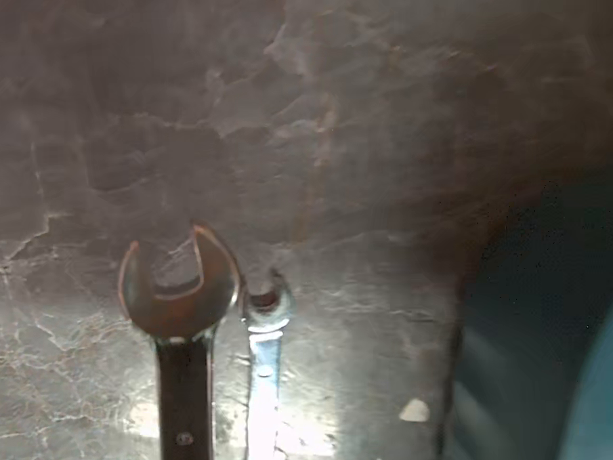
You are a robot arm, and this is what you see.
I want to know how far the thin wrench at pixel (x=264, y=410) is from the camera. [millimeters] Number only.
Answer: 148
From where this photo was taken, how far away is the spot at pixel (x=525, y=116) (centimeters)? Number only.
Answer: 15
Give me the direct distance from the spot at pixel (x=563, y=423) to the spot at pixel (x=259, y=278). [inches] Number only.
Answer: 3
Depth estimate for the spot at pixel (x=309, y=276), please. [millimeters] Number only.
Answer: 147
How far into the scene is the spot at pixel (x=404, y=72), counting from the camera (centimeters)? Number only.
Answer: 15
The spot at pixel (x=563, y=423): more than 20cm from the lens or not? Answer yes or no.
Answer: No.
